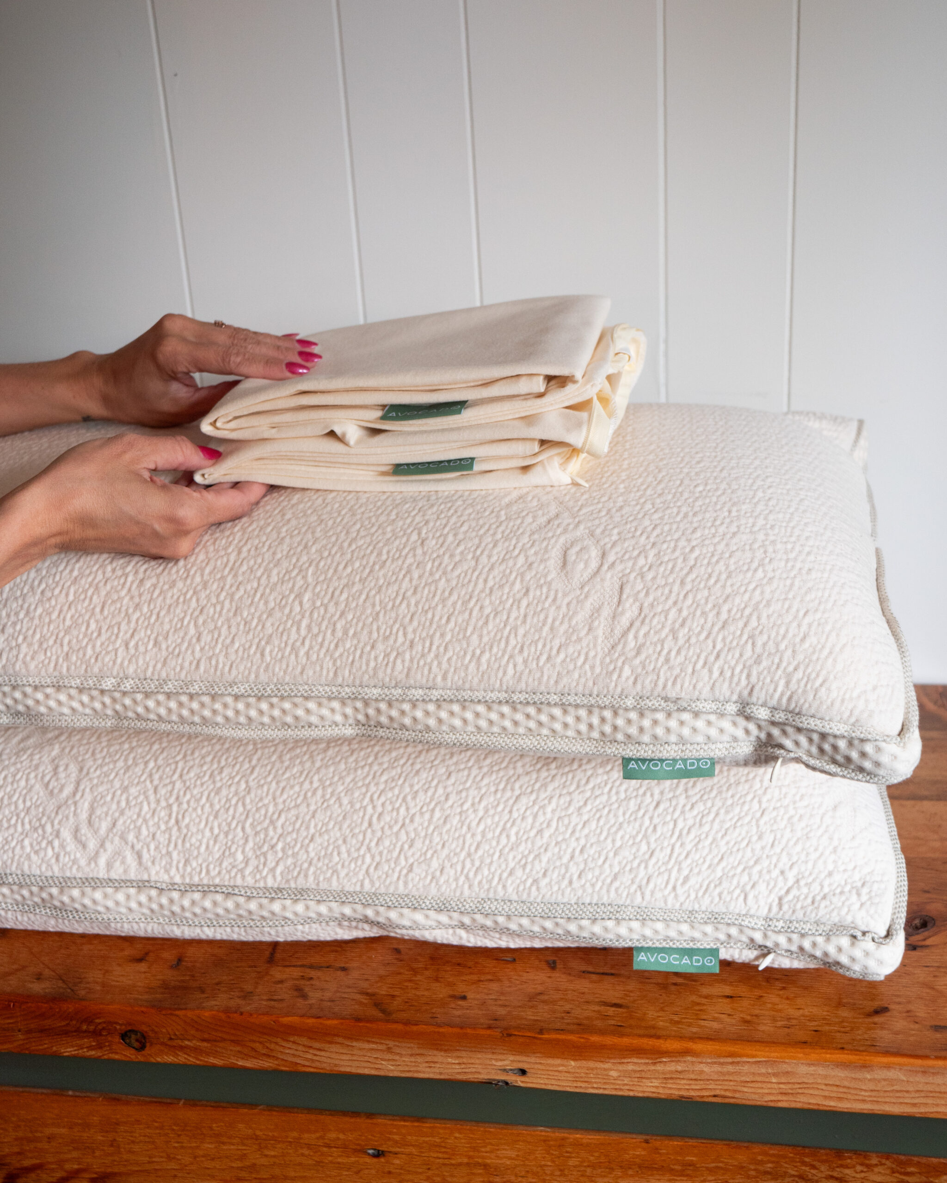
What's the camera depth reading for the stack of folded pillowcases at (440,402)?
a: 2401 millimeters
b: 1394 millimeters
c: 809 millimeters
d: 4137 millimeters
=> c
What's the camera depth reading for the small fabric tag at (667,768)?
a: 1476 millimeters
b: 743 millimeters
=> b
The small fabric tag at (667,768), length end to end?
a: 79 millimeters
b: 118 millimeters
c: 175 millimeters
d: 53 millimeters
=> d
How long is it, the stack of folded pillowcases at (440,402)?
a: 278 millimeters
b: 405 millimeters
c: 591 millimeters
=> a
